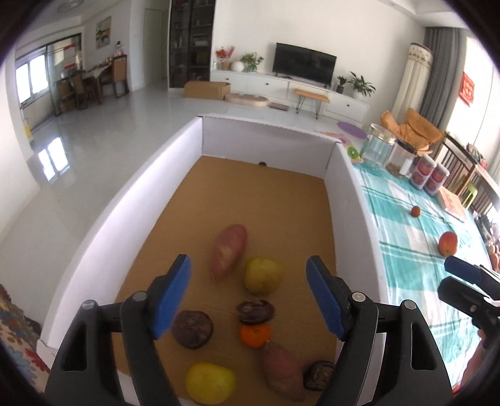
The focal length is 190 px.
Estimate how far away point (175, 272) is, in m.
0.087
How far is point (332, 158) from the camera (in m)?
0.358
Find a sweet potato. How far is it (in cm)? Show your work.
Position in the image: (230, 243)
Opposite edges: (214, 242), (237, 259)
Size in the image = √((237 − 214)² + (259 − 242)²) = 29 px
Physical size ≈ 3.6 cm
Depth = focal length × physical size / size in the image = 190 × 3.6 / 29 = 23.6 cm
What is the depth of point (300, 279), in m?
0.238
